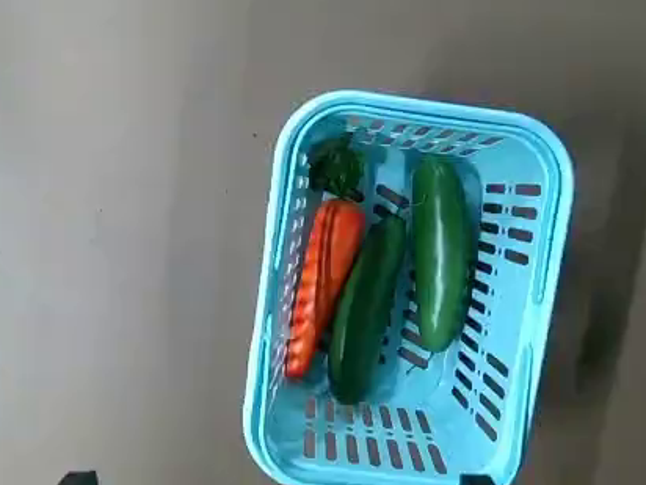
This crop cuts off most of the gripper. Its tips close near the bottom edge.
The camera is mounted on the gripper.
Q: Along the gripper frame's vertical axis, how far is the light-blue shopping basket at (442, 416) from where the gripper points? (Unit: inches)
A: down by 4.8 inches
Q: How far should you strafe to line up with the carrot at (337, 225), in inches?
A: right by 1.0 inches
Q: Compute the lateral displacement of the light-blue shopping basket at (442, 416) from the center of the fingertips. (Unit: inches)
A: right by 4.6 inches
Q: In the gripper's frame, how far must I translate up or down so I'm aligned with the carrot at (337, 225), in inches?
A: up by 1.9 inches
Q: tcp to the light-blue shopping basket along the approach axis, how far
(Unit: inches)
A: about 14.5 inches
